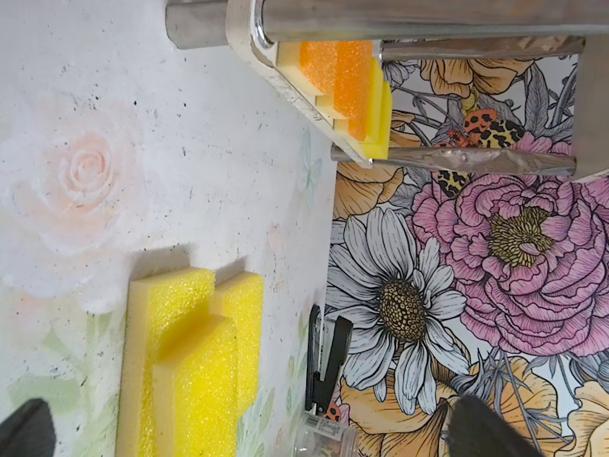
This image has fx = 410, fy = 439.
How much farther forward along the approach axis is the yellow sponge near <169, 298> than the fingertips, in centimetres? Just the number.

13.5

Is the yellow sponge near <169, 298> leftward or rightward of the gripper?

left

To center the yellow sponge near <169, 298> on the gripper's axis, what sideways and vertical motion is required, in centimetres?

left by 5.4, down by 8.0

